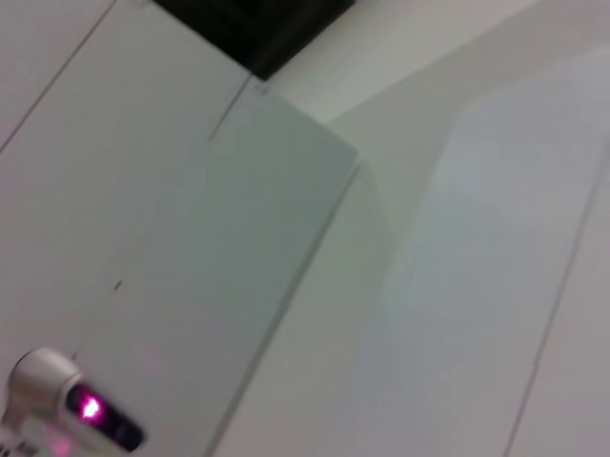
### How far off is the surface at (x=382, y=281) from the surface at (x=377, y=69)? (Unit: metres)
0.79 meters

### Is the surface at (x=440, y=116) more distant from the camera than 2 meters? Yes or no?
no

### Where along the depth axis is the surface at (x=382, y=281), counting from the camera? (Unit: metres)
1.05 meters

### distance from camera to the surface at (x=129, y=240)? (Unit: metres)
1.24 meters

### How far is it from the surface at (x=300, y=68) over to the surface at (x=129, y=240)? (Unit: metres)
1.38 meters

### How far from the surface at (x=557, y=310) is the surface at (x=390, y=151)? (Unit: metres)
0.68 meters

